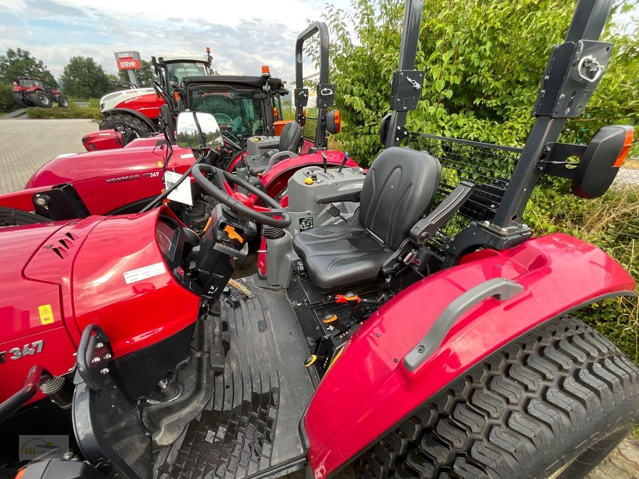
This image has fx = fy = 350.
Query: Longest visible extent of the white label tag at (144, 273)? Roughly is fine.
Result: ~130 millimetres
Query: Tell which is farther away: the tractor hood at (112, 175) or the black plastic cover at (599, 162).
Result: the tractor hood
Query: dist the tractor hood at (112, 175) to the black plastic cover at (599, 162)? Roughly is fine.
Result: ~2593 millimetres
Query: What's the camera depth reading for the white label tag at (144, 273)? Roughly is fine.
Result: ~1093 millimetres
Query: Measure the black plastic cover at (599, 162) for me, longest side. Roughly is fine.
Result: ~215 millimetres
